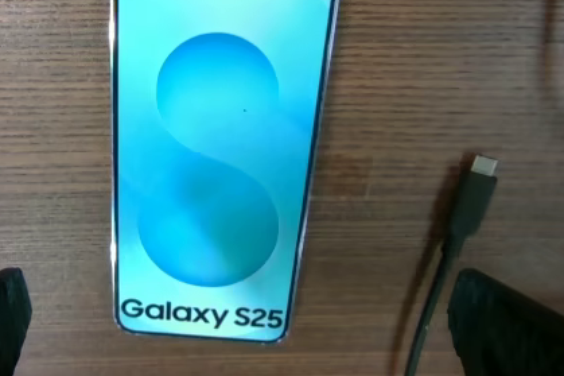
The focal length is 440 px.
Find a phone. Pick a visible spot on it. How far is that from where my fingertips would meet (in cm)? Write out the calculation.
Where the fingertips would meet: at (240, 292), depth ≈ 9.5 cm
Phone: at (224, 19), depth ≈ 13.9 cm
Forward = object depth − fingertip depth = 13.9 − 9.5 = 4.4 cm
Right of the fingertips ≈ -0.5 cm
Down from the fingertips ≈ -7.1 cm
Straight-line distance = √(forward² + right² + down²) = √(4.4² + (-0.5)² + (-7.1)²) = 8.4 cm
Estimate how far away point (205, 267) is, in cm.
16.6
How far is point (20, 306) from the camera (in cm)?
9.2
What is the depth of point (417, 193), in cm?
16.9
